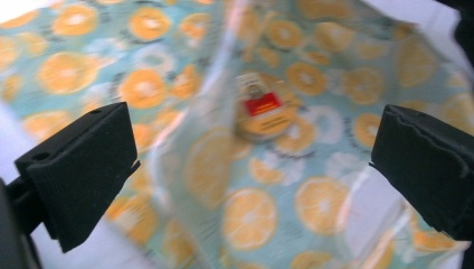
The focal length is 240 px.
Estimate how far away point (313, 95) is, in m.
0.272
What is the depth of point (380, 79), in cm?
27.7
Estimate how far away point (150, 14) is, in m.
0.293
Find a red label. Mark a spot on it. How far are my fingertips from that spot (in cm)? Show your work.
Where the fingertips would meet: at (247, 123), depth: about 10.8 cm
Red label: at (264, 104), depth: about 23.1 cm
Forward = object depth - fingertip depth = 23.1 - 10.8 = 12.3 cm
Right of the fingertips: about 2.1 cm
Down from the fingertips: about -2.3 cm
Straight-line distance = sqrt(forward^2 + right^2 + down^2) = sqrt(12.3^2 + 2.1^2 + (-2.3)^2) = 12.7 cm
